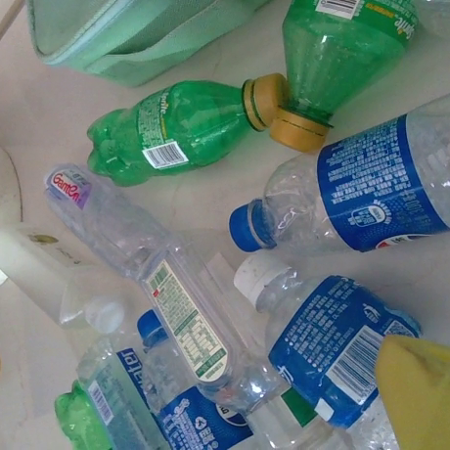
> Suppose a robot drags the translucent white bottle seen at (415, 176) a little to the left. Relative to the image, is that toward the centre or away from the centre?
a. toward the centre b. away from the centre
a
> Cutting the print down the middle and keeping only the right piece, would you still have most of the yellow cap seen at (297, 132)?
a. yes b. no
a
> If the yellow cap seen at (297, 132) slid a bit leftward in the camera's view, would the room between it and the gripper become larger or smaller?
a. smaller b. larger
a
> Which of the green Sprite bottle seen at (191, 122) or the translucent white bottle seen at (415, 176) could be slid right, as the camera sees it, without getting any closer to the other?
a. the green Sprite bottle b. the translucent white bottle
b
